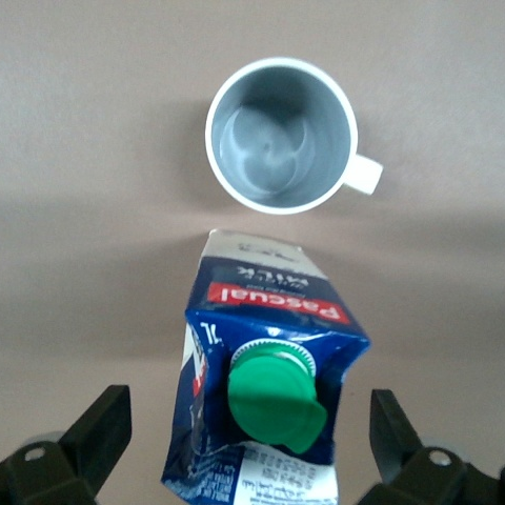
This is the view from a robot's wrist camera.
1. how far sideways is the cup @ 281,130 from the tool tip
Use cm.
1.3 centimetres right.
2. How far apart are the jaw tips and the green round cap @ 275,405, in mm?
About 26 millimetres.
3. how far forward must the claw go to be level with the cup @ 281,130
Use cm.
About 15.7 centimetres.
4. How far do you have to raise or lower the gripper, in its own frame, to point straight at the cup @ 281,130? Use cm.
14.4 centimetres up.
